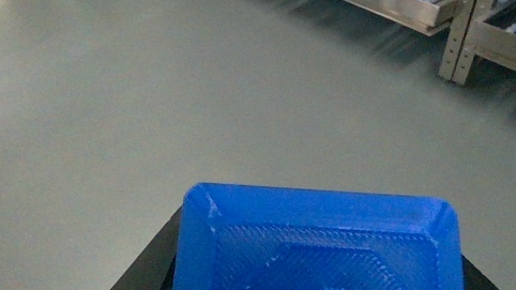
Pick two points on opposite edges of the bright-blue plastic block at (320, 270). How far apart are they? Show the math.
Real size ≈ 4.5 cm
Opposite edges: (175, 270), (463, 270)
Apparent size = 463 - 175 = 288 px
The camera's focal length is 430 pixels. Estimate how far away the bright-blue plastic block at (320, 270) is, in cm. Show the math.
Distance = focal length * real size / apparent size = 430 * 4.5 / 288 = 6.7 cm
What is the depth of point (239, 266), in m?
0.06
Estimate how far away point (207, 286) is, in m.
0.06
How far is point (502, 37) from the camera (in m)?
1.29
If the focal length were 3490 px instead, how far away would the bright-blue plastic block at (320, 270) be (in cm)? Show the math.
Distance = focal length * real size / apparent size = 3490 * 4.5 / 288 = 54.5 cm
